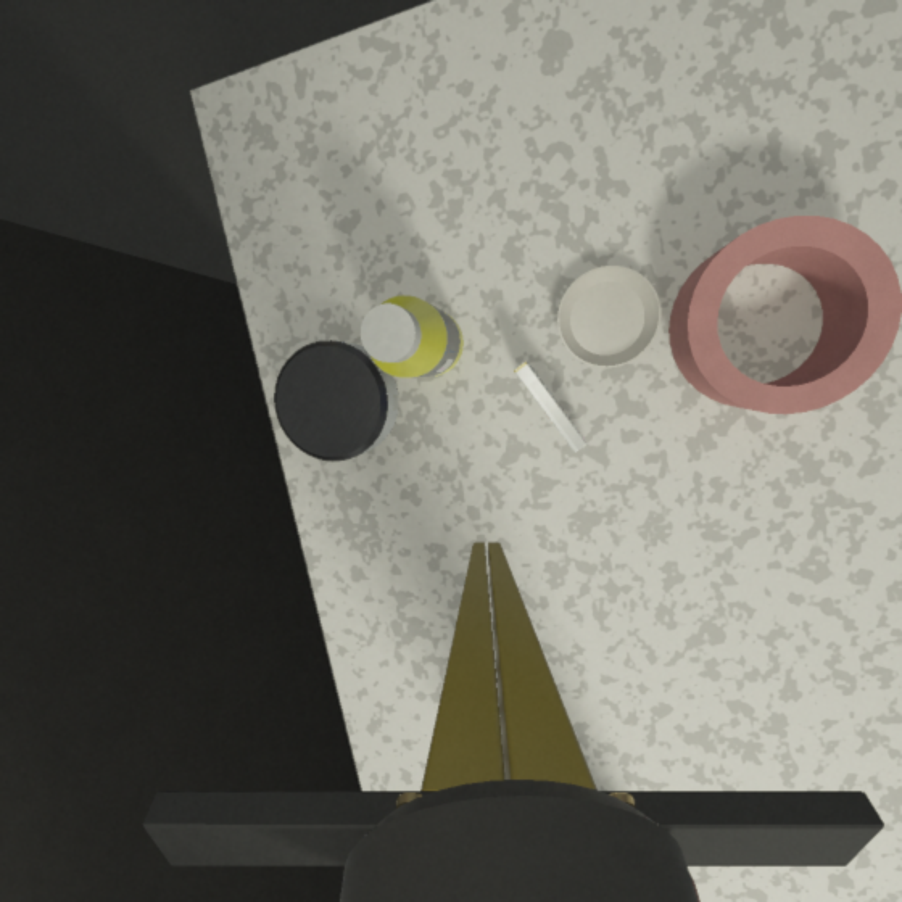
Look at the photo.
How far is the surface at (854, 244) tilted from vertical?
about 90 deg
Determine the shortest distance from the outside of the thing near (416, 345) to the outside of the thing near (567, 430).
about 0.041 m
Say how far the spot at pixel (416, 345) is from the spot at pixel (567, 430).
about 0.114 m
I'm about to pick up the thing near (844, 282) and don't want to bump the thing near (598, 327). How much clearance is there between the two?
about 0.008 m
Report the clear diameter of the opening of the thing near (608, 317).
about 0.063 m
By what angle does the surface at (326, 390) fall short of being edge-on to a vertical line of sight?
about 90 deg
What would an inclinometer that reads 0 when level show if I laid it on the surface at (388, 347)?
about 0 deg
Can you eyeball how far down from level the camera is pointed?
about 76 deg
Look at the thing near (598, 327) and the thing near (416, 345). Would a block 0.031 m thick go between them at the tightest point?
yes
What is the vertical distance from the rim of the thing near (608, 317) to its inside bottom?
about 0.008 m
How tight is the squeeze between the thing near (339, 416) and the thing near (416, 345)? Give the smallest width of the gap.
about 0.012 m
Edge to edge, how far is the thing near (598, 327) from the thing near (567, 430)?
about 0.026 m
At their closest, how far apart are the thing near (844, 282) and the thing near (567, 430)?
about 0.076 m
